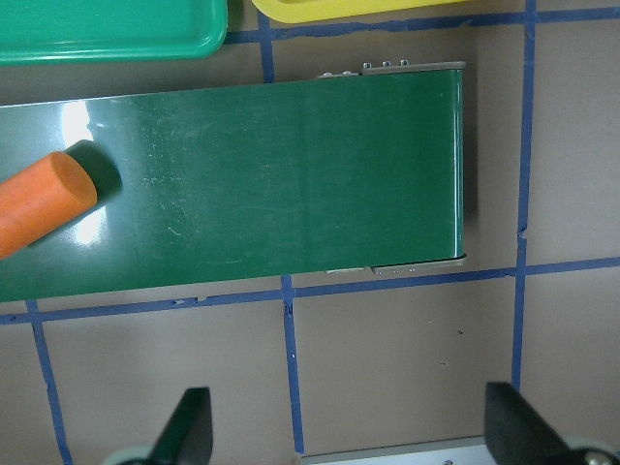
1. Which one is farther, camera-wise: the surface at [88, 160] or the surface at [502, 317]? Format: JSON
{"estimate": "surface at [502, 317]"}
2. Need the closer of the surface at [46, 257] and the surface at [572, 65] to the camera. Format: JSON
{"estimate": "surface at [46, 257]"}
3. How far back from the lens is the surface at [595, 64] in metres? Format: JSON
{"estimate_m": 0.413}
